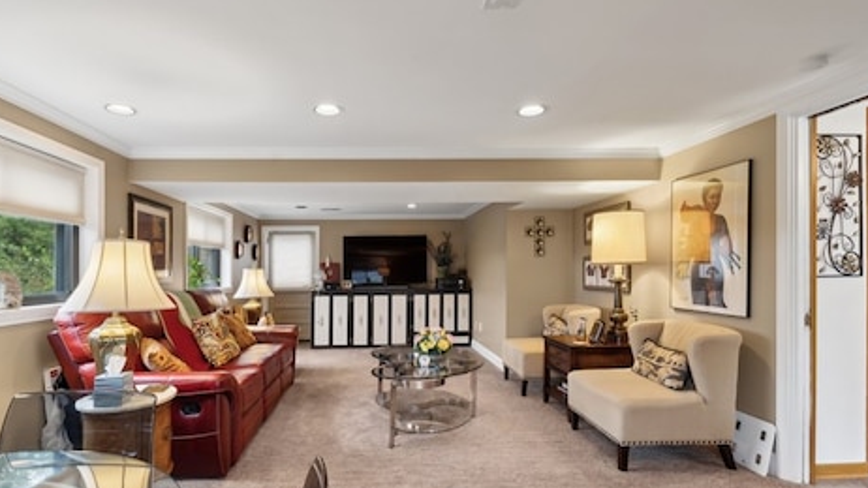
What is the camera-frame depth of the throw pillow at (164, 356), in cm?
291.8
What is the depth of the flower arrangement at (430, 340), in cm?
372.7
